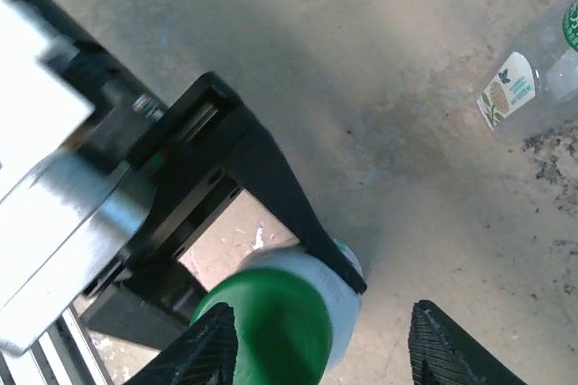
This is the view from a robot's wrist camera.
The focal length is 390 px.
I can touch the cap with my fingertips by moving 0.016 metres left, 0.017 metres down and 0.006 metres forward.
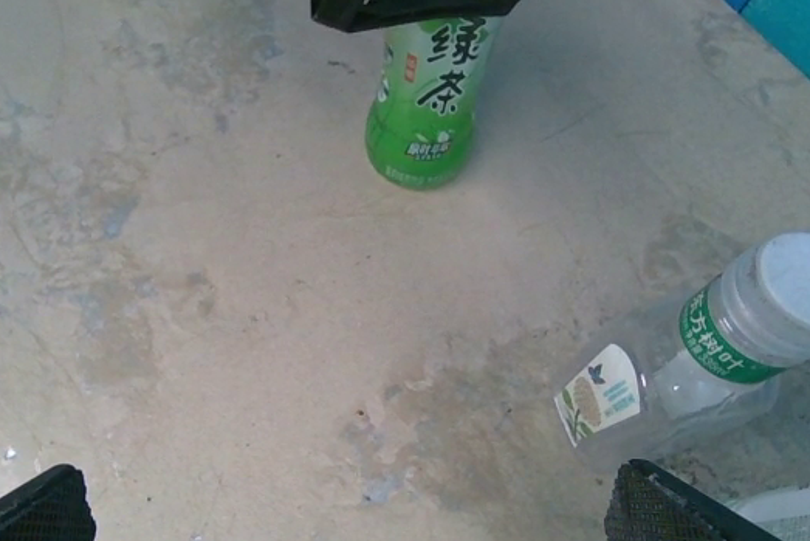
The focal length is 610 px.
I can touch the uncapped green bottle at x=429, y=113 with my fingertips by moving 0.045 metres right, 0.002 metres up and 0.276 metres forward.
